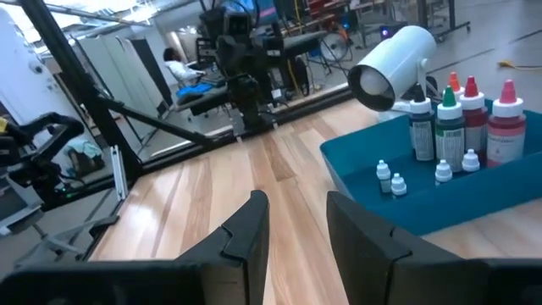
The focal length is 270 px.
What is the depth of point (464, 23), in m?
4.482
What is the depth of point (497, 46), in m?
3.175
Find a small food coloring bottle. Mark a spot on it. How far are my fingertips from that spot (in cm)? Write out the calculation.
Where the fingertips would meet: pixel (298, 200), depth ≈ 10.9 cm
Small food coloring bottle: pixel (471, 100), depth ≈ 34.7 cm
Ahead = object depth - fingertip depth = 34.7 - 10.9 = 23.8 cm
Right of the fingertips ≈ 24.5 cm
Down from the fingertips ≈ -8.7 cm
Distance = sqrt(ahead^2 + right^2 + down^2) = sqrt(23.8^2 + 24.5^2 + (-8.7)^2) = 35.2 cm
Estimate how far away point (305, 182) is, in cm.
48.5
